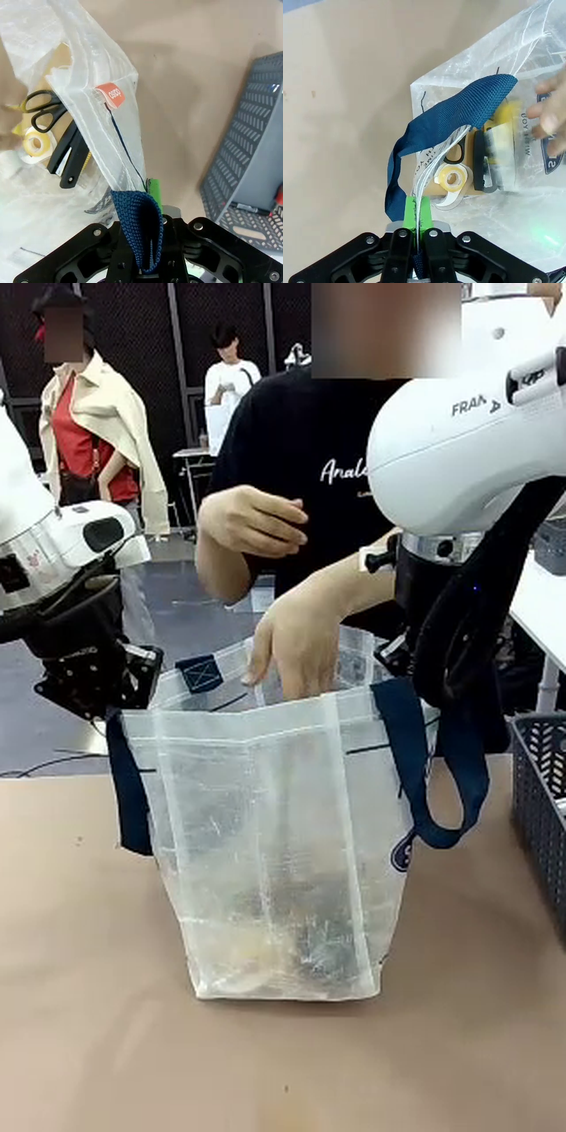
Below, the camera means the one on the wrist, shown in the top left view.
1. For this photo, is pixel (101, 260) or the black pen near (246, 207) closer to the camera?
Pixel (101, 260)
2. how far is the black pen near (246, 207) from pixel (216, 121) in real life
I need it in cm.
Roughly 17.9 centimeters
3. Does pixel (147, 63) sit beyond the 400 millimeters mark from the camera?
No
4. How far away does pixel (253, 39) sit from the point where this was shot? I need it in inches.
Roughly 12.6 inches
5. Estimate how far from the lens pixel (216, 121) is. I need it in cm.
Roughly 35.4 centimeters
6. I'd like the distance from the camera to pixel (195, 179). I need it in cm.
Roughly 37.8 centimeters
